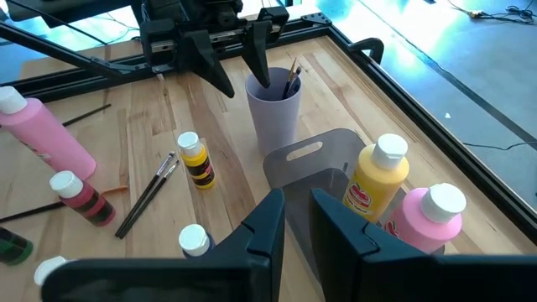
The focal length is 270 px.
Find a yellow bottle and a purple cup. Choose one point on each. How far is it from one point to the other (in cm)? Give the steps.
Yellow bottle: pixel (381, 171), depth ~ 25.5 cm
Purple cup: pixel (273, 110), depth ~ 35.0 cm
Difference across the image ~ 12.5 cm
Depth difference = 35.0 - 25.5 = 9.5 cm
Distance = sqrt(difference across the image**2 + depth difference**2) = sqrt(12.5**2 + 9.5**2) = 15.7 cm
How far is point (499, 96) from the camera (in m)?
1.766
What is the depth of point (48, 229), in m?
0.378
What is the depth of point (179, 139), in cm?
34.8
